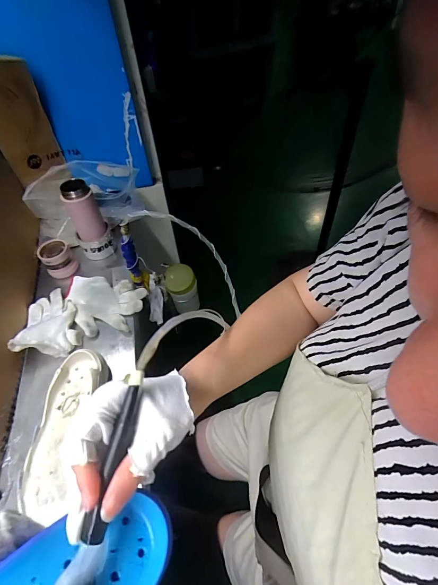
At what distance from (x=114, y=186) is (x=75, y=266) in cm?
25.9

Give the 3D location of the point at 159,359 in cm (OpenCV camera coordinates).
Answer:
(-16.4, 18.6, 87.0)

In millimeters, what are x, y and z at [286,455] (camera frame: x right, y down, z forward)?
(61, 148, 285)

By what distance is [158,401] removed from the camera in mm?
246

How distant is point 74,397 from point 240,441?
31.6cm

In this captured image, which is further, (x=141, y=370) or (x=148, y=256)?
(x=148, y=256)

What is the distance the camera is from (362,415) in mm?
214

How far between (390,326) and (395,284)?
0.030m

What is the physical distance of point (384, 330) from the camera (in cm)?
22.8

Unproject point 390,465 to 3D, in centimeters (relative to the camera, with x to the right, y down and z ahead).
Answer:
(9.4, 9.5, 17.3)

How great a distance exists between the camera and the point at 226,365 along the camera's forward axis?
0.995 ft

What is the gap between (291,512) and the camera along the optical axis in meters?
0.261

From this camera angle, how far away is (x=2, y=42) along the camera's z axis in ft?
2.563

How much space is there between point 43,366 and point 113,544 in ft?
1.542

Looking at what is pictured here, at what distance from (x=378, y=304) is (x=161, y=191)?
879 millimetres

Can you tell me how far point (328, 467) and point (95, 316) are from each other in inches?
21.56

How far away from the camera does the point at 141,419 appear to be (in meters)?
0.235

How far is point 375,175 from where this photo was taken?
1097mm

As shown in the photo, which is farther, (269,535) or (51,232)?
(51,232)

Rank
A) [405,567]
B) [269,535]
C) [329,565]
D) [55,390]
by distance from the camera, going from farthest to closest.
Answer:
[55,390] → [269,535] → [329,565] → [405,567]

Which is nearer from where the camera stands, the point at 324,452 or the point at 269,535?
the point at 324,452

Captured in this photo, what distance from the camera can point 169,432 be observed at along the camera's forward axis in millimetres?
231

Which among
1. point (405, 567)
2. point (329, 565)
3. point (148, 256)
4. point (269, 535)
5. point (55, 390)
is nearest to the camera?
point (405, 567)
